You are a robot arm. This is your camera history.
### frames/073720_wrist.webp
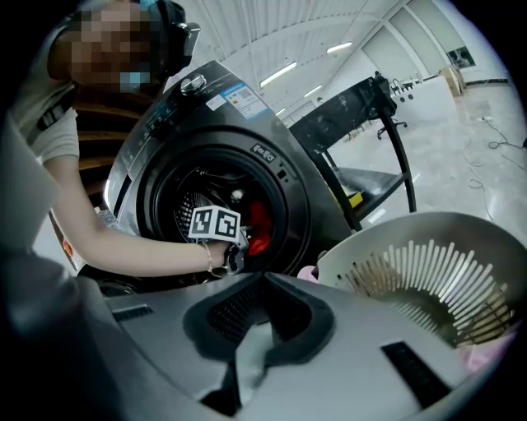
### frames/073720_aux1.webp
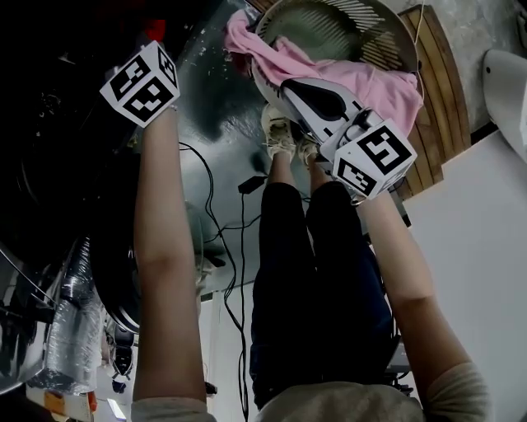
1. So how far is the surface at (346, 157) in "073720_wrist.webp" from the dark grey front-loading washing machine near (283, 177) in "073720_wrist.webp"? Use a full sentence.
A straight line from the surface at (346, 157) in "073720_wrist.webp" to the dark grey front-loading washing machine near (283, 177) in "073720_wrist.webp" would be 2570 mm long.
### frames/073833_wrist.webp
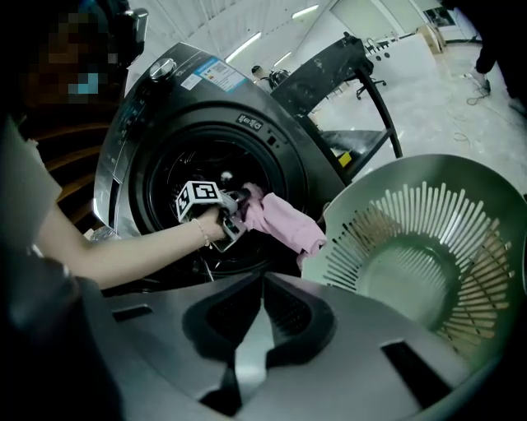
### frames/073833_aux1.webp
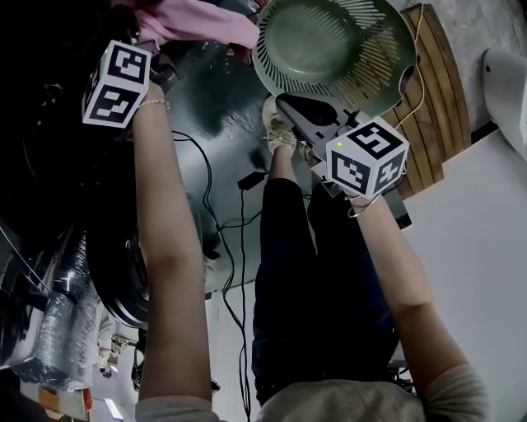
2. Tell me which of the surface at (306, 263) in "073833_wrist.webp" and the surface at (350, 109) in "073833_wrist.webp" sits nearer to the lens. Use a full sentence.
Of the surface at (306, 263) in "073833_wrist.webp" and the surface at (350, 109) in "073833_wrist.webp", the lower depth value goes to the surface at (306, 263) in "073833_wrist.webp".
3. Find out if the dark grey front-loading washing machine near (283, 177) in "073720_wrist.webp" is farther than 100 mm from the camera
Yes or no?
Yes.
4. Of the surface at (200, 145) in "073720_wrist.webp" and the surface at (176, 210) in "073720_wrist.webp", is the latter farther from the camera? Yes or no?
Yes.
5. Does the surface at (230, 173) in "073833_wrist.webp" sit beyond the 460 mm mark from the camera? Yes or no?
Yes.
